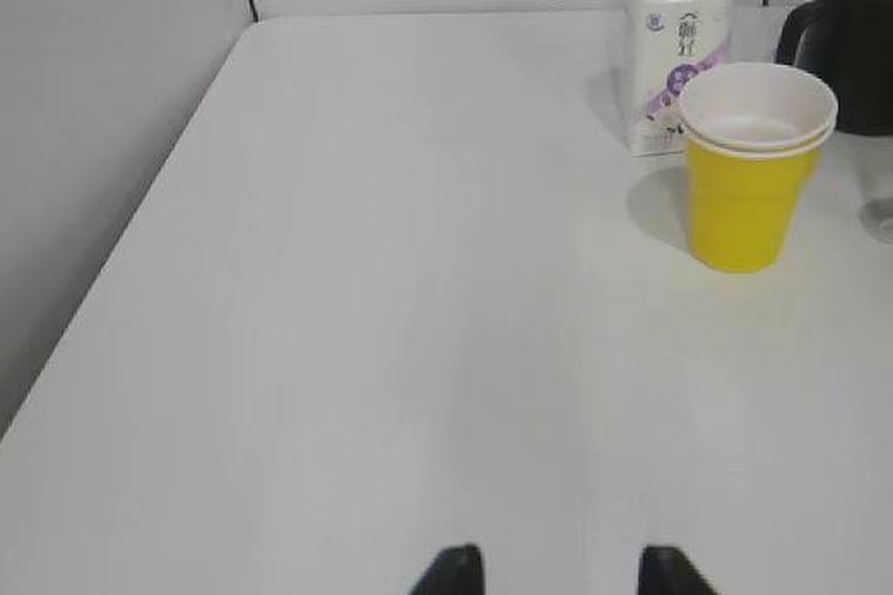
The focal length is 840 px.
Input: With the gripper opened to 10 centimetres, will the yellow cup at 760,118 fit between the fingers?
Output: Yes.
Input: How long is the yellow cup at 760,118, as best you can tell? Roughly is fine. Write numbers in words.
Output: Ten centimetres.
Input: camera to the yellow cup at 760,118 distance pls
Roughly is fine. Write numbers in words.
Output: Forty-two centimetres.
